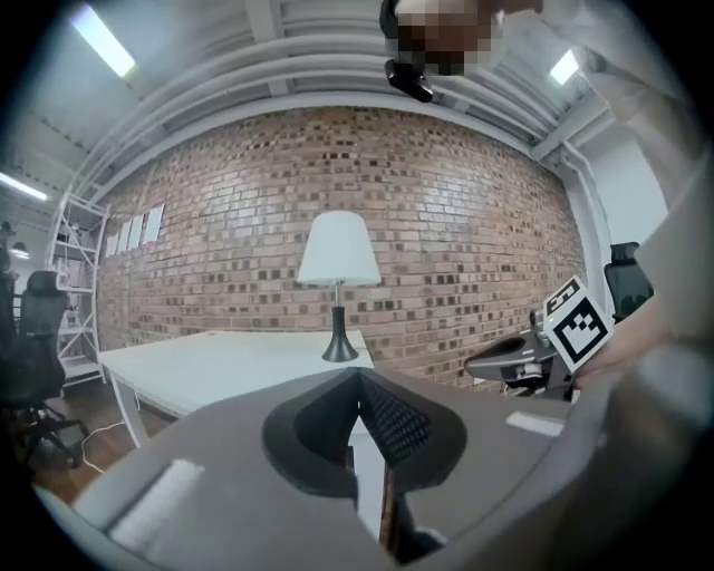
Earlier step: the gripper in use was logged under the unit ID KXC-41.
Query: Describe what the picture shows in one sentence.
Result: A gripper with dark fingers points toward a lamp with a white shade on a white table, with a brick wall behind it and a second gripper-like device with a black-and-white marker to the right.
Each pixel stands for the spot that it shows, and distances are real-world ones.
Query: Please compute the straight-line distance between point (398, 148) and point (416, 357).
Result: 1.307 m or so.
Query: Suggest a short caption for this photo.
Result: Gripper facing a table lamp
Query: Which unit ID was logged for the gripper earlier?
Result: The gripper was logged under the unit ID KXC-41.
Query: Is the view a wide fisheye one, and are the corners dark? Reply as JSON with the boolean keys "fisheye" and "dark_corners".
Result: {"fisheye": true, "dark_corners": true}
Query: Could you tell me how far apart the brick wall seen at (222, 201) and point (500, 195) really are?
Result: It comes to 1.960 m.
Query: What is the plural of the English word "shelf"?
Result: Shelves
